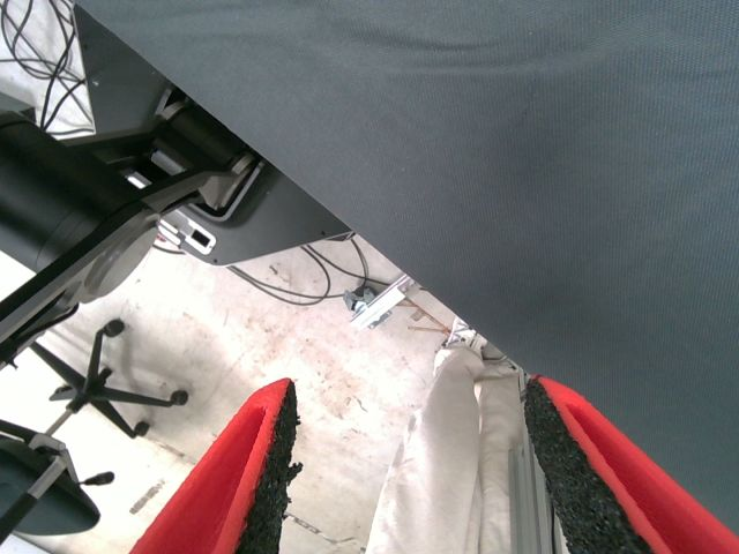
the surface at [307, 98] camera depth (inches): 7
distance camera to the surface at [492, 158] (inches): 7
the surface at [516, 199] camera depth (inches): 7
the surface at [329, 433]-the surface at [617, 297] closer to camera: surface at [617, 297]
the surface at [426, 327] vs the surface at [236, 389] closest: surface at [426, 327]
